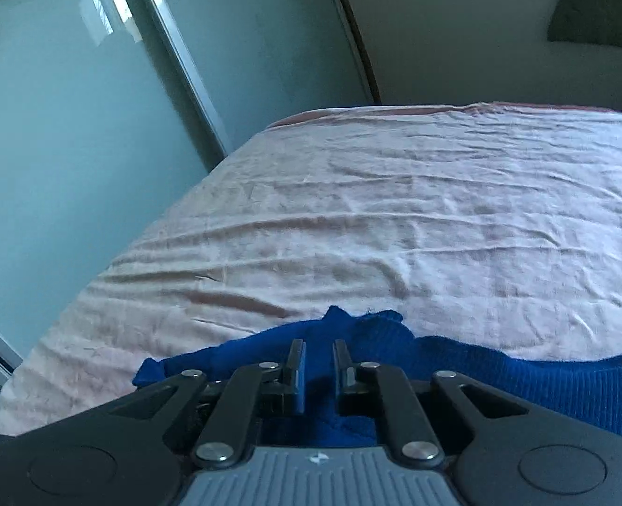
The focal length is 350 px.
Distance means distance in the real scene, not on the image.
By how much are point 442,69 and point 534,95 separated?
356 millimetres

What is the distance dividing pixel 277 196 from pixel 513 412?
0.338 meters

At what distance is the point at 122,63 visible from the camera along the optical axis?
61.7 cm

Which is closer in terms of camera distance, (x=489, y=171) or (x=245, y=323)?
(x=245, y=323)

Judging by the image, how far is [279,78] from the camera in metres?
0.963

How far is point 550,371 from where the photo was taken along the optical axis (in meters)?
0.130

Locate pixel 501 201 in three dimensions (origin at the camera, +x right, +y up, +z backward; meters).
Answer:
(0.152, 0.043, -0.248)

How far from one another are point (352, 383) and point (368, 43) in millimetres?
1441

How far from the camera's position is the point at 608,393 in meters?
0.107

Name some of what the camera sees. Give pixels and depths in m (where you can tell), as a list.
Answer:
- wrinkled sheet (415, 211): 0.275 m
- glass wardrobe door (65, 140)
- blue garment (556, 388): 0.120 m

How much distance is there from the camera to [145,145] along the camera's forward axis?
71.4cm

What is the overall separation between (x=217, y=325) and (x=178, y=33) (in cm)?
74.7

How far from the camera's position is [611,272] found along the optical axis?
0.160m

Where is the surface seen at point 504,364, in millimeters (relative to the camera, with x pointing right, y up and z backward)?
(85, -49, -132)

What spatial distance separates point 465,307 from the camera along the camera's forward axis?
0.619 ft

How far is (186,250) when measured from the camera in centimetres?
35.3

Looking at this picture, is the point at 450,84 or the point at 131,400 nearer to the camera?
the point at 131,400

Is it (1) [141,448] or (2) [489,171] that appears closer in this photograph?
(1) [141,448]
